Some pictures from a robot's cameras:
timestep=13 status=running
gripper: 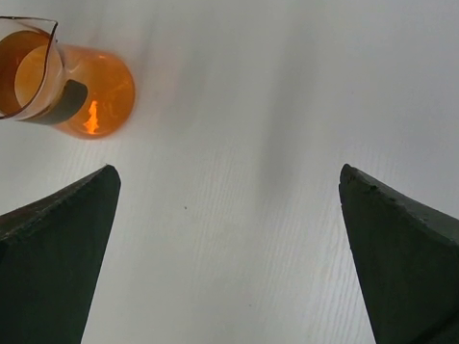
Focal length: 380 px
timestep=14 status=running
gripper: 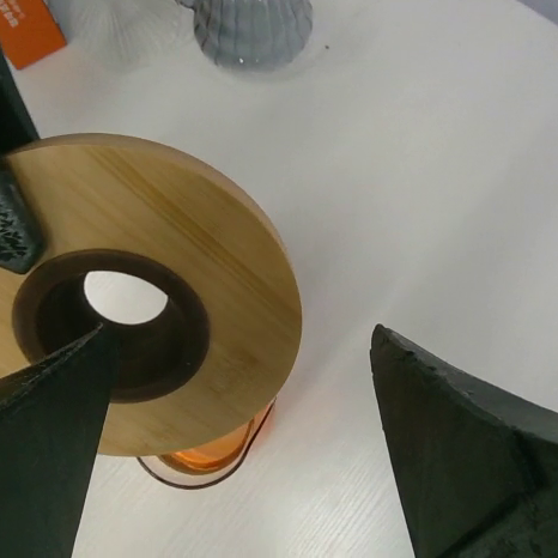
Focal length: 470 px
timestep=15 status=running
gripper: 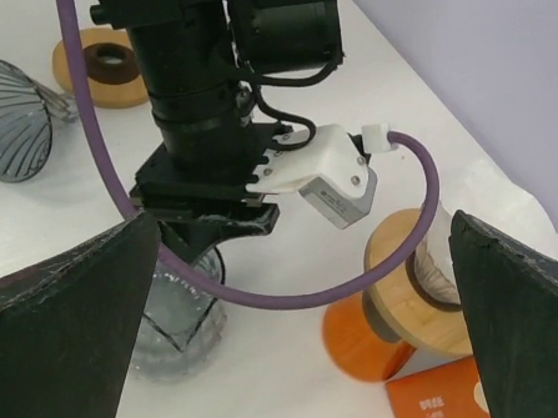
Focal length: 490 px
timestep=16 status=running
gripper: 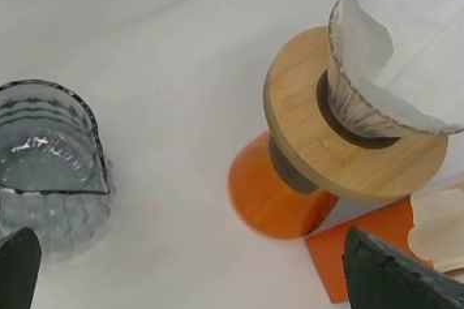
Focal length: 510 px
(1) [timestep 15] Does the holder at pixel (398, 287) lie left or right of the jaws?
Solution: right
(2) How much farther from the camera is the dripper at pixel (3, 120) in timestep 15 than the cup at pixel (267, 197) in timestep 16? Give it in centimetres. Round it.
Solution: 7 centimeters
